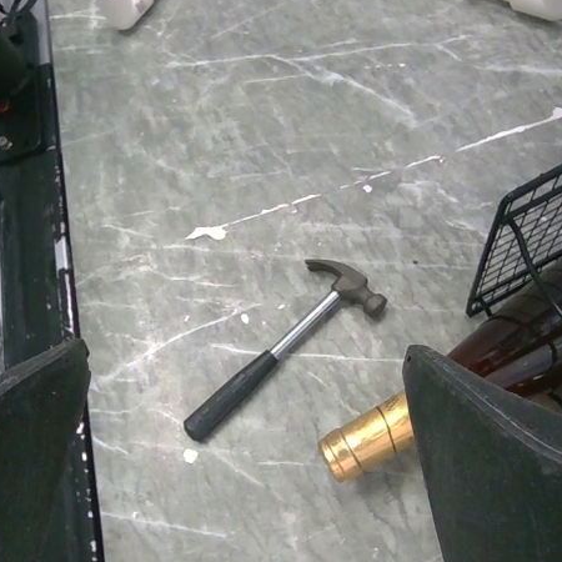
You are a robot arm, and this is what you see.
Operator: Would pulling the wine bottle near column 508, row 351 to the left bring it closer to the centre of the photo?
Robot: yes
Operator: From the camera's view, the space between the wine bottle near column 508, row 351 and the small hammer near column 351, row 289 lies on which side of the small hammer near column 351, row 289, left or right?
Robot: right
